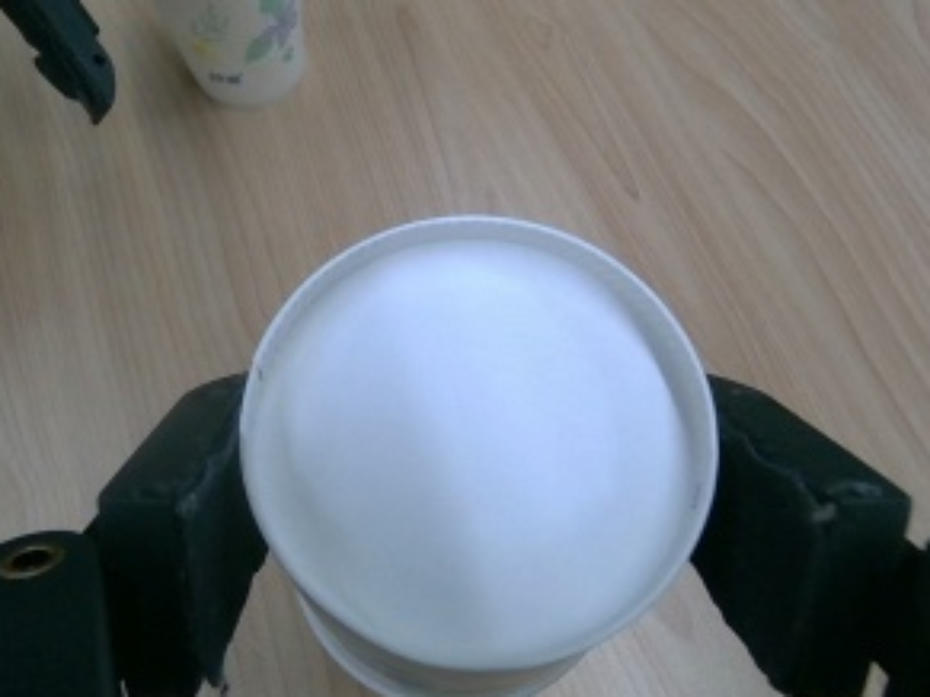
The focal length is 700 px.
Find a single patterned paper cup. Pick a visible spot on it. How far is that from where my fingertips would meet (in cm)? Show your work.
Where the fingertips would meet: at (466, 423), depth ≈ 11.2 cm
Single patterned paper cup: at (231, 46), depth ≈ 28.4 cm
Forward = object depth - fingertip depth = 28.4 - 11.2 = 17.2 cm
Right of the fingertips ≈ -8.2 cm
Down from the fingertips ≈ -14.5 cm
Straight-line distance = sqrt(forward^2 + right^2 + down^2) = sqrt(17.2^2 + (-8.2)^2 + (-14.5)^2) = 23.9 cm
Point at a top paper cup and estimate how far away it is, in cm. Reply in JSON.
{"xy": [477, 439], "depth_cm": 8.3}
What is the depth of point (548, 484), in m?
0.081
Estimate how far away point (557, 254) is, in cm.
9.1
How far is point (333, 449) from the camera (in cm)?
8.3
